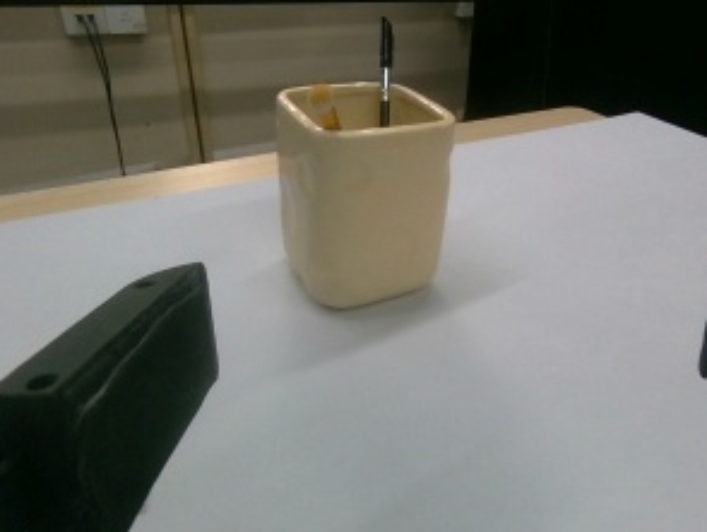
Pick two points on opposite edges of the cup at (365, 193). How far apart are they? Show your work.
Actual size ≈ 13.4 cm
Opposite edges: (365, 83), (365, 304)
Apparent size = 304 − 83 = 221 px
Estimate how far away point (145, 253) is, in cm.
34.1
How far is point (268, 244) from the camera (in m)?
0.36
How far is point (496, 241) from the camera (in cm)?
38.6
